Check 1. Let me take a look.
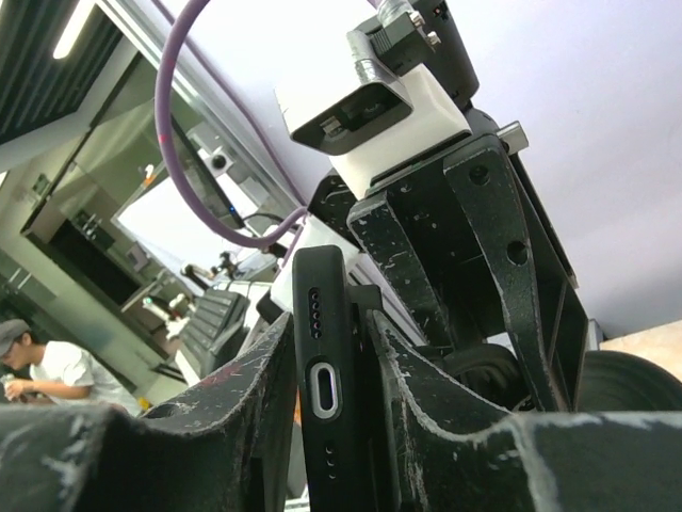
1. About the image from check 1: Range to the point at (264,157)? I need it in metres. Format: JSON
{"value_m": 0.75}
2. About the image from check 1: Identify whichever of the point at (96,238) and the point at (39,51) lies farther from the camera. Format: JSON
{"value": "point at (96,238)"}
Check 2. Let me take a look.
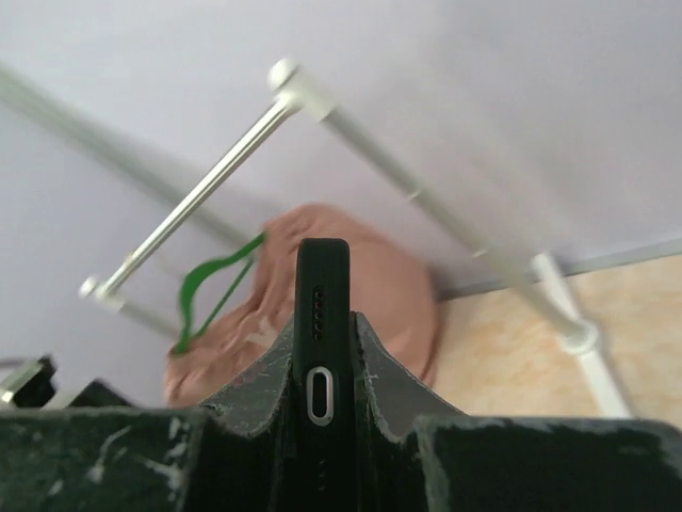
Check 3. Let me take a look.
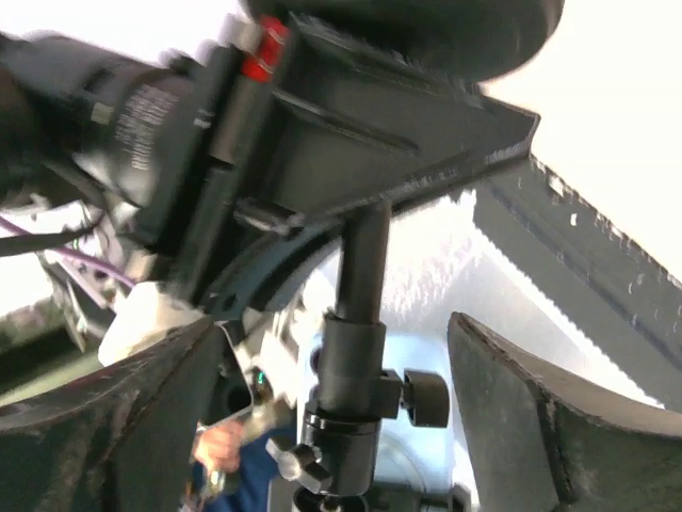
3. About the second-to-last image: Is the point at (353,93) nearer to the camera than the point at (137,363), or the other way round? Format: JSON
{"value": "point at (353,93)"}
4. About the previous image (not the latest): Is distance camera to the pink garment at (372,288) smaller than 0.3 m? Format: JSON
{"value": false}
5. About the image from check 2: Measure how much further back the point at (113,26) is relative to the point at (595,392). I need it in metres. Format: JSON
{"value_m": 0.12}
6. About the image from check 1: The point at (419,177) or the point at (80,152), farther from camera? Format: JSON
{"value": "point at (80,152)"}
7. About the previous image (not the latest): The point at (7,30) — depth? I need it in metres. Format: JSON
{"value_m": 0.80}
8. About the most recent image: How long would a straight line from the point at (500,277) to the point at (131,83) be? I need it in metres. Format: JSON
{"value_m": 0.46}
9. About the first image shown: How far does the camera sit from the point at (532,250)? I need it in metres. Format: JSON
{"value_m": 0.19}
